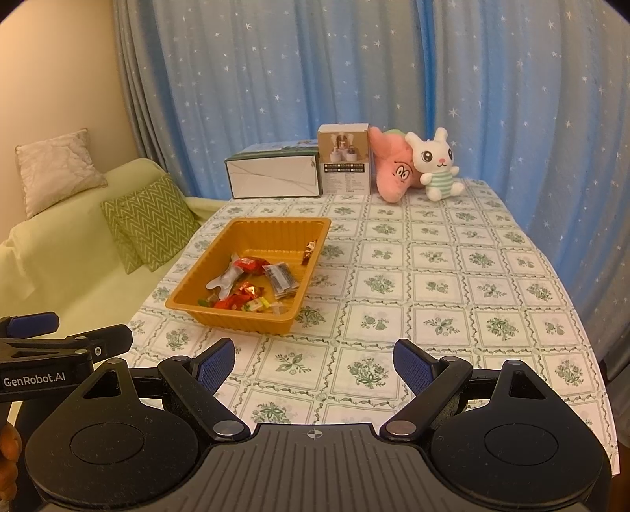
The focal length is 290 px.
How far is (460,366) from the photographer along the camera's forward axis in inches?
3.29

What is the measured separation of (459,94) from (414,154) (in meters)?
0.29

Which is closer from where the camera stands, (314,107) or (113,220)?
(314,107)

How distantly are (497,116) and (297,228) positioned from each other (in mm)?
750

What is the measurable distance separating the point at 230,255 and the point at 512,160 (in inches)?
36.02

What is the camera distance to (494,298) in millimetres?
425

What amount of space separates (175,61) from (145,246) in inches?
36.59

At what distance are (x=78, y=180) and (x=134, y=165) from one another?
351 millimetres

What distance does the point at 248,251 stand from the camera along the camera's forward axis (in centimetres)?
61.5

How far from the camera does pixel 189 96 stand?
1.16m

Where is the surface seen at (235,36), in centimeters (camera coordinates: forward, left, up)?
(88.0, 31.8, 96.0)

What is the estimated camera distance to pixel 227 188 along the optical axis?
1445mm

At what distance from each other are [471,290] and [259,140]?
1.05 meters

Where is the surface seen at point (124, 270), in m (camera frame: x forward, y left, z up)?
(1.231, 0.927, 0.012)

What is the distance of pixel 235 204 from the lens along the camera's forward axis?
82.0 centimetres

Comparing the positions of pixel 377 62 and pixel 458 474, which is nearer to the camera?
pixel 458 474

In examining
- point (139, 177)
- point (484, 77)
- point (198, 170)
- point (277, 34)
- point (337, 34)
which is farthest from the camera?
point (198, 170)

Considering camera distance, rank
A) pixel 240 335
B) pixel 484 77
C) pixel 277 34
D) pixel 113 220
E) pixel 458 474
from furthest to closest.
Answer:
pixel 113 220
pixel 277 34
pixel 484 77
pixel 240 335
pixel 458 474

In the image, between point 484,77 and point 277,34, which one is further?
point 277,34

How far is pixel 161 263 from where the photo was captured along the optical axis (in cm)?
124.5

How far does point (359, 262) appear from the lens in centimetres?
54.6

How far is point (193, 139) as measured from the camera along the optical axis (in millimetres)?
1312

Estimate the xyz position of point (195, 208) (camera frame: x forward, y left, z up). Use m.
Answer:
(1.400, 0.608, 0.327)
